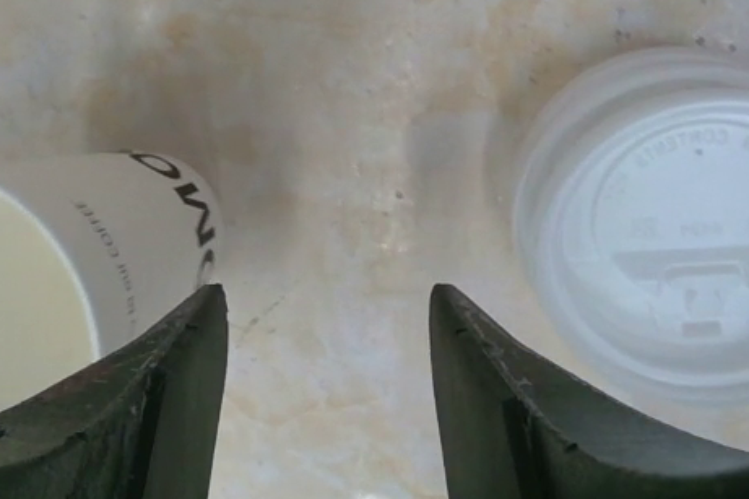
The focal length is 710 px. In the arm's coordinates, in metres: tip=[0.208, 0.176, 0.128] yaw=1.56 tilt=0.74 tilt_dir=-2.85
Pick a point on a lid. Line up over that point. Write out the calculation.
Lid: pixel (722, 251)
Going straight down, the gripper lands at: (417, 201)
Offset right in the image ≈ 0.097 m
Offset up in the image ≈ -0.006 m
Image right, in the arm's axes = (cos(yaw), sin(yaw)) = (cos(1.56), sin(1.56)) = (0.011, 1.000)
Image up, in the arm's axes = (-sin(yaw), cos(yaw)) = (-1.000, 0.011)
Move = offset right × image right + offset up × image up = 0.097 × (0.011, 1.000) + (-0.006) × (-1.000, 0.011) = (0.007, 0.097) m
Goal = tip + move = (0.208, 0.176) + (0.007, 0.097) = (0.215, 0.273) m
Distance to move = √(0.007² + 0.097²) = 0.097 m
Lined up before moving (within 0.02 m)? 0.097 ≥ 0.02, so no
